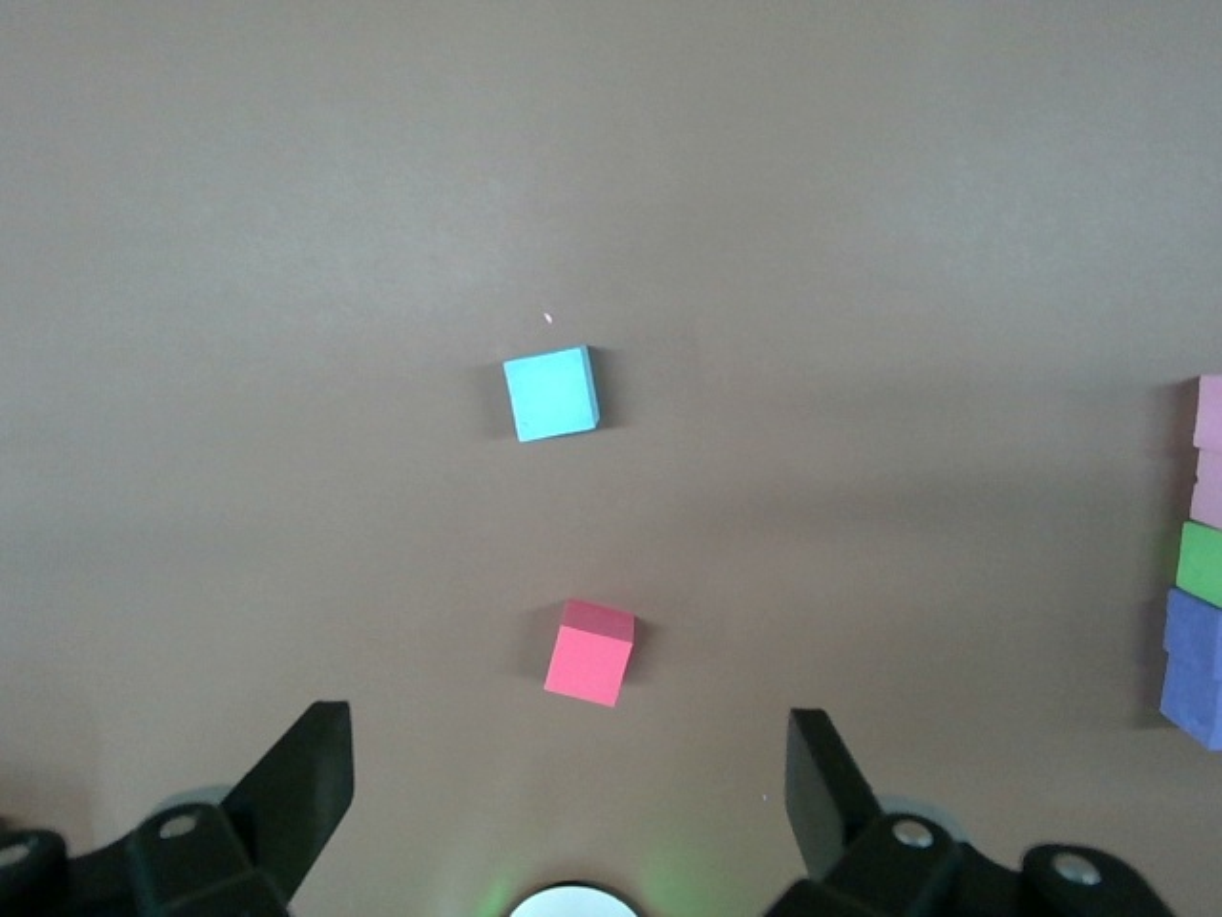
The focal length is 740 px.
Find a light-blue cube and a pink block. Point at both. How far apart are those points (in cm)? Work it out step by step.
Light-blue cube: pixel (554, 400), depth ≈ 55.7 cm
Pink block: pixel (592, 650), depth ≈ 60.2 cm
Gap across the image ≈ 20.1 cm
Depth gap = 60.2 − 55.7 = 4.5 cm
Distance = √(gap across the image² + depth gap²) = √(20.1² + 4.5²) = 20.6 cm
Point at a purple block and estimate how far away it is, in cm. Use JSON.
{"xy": [1194, 621], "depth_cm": 60.8}
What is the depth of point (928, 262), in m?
0.584
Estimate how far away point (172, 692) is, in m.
0.681
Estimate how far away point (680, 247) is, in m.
0.586
